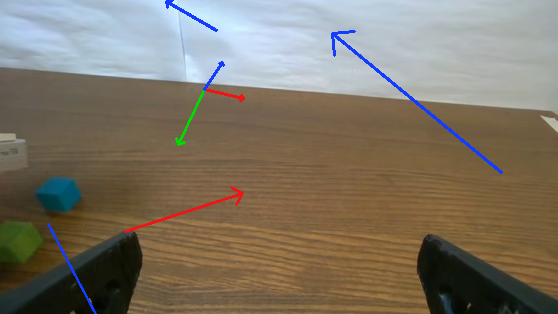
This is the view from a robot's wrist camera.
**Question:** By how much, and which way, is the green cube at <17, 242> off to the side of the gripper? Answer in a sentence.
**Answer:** The lateral offset of the green cube at <17, 242> from the gripper fingertips is 238 mm to the left.

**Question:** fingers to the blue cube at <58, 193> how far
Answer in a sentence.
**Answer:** Right now, the blue cube at <58, 193> is 314 mm from the gripper tips.

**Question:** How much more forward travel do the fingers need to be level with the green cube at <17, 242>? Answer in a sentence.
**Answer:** Ignoring sideways offset, the green cube at <17, 242> is ahead of the fingertips along the gripper's axis by 113 mm.

